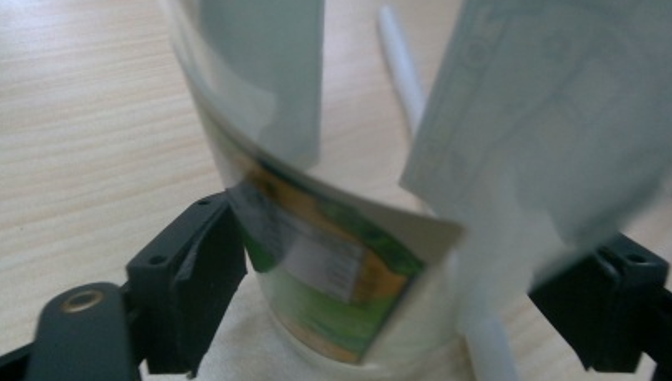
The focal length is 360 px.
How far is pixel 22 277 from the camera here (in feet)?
0.39

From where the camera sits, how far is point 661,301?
65 mm

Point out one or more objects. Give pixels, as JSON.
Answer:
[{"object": "thin white stick", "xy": [405, 70]}, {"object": "bottle", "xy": [321, 270]}]

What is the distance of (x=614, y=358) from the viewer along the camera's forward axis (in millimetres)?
67

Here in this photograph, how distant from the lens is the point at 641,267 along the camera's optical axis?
0.06 m

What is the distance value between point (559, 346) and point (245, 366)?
0.330 feet

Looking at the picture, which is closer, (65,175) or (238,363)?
(238,363)

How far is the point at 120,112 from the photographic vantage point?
0.16m

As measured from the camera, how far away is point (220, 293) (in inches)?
3.16

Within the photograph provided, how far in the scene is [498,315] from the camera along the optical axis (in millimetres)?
114

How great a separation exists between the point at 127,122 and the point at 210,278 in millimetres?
116

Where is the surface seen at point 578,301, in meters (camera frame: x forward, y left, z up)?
(0.074, -0.050, -0.023)

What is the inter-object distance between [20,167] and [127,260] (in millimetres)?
64

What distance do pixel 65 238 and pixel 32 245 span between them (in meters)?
0.01

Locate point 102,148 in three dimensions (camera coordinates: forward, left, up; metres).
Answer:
(0.149, 0.097, 0.017)

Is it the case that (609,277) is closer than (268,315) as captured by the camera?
Yes

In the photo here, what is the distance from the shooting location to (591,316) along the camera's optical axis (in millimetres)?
70

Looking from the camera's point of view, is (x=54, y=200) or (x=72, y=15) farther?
(x=72, y=15)
